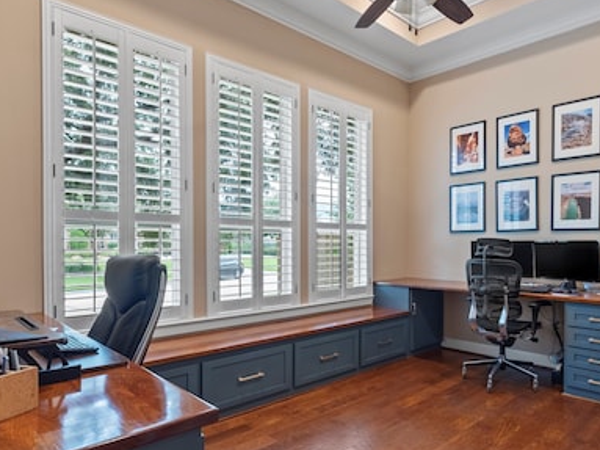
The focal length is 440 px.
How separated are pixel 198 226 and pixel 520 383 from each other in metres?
2.93

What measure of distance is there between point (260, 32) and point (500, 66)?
7.89 feet

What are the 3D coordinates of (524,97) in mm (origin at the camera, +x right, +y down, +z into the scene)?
(2213, -1247, 4105)

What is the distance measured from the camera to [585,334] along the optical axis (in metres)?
3.05

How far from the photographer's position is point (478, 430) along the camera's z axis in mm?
2649

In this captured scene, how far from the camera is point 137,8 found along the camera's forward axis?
3.27 metres

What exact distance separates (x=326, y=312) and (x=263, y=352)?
1116 mm

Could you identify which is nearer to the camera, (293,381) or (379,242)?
(293,381)

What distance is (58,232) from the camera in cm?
290

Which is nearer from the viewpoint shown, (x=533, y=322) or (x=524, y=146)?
(x=533, y=322)

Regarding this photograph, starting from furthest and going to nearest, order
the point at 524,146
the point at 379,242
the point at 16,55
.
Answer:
the point at 379,242 → the point at 524,146 → the point at 16,55

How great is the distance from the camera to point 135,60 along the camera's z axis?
3218 mm

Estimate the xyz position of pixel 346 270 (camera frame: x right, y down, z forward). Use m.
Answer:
(0.51, 0.47, 4.51)

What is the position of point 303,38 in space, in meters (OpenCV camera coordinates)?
(0.06, -1.74, 4.21)

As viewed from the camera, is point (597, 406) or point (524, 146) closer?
point (597, 406)

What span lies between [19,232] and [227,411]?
66.4 inches

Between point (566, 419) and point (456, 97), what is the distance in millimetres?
3379

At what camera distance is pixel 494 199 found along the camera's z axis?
429 centimetres

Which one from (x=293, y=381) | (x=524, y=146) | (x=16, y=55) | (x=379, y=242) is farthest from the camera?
(x=379, y=242)

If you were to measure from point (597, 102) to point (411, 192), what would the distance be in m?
2.15

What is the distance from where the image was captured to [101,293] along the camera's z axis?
3025mm

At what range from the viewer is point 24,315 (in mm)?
2534

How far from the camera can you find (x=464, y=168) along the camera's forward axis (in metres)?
4.58
